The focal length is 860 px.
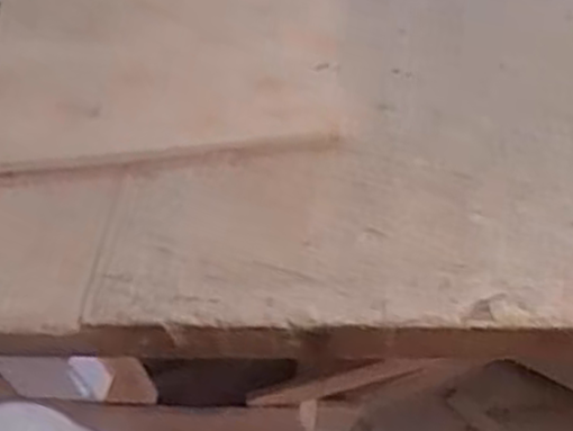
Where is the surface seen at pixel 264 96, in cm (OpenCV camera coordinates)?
(-1.9, -11.0, 80.2)

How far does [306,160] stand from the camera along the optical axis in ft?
2.475

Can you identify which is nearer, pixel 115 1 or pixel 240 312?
pixel 240 312

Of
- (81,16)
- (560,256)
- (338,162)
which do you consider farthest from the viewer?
(81,16)

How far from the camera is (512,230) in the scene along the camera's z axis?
0.672 m

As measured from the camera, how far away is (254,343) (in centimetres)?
67.6

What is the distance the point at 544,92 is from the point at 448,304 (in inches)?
9.71

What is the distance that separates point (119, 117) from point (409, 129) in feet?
0.881

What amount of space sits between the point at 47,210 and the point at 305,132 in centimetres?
22.6

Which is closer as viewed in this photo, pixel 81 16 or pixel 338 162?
pixel 338 162

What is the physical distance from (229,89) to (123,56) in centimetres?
11.9

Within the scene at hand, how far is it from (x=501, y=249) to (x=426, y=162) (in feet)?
0.374

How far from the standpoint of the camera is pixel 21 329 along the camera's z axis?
2.264ft

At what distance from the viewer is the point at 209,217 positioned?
723mm

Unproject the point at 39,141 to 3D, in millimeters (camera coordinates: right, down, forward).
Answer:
(-219, -68, 817)

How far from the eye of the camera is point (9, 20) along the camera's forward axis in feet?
3.052

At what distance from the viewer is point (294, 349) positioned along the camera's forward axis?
2.219 feet

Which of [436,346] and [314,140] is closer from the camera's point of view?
[436,346]

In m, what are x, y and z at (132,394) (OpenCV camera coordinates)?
(-0.158, 0.187, 0.941)

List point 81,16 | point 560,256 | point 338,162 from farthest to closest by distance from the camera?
point 81,16, point 338,162, point 560,256

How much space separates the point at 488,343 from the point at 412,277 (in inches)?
3.03

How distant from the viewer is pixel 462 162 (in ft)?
2.399

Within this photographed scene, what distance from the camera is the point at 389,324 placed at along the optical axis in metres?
0.633
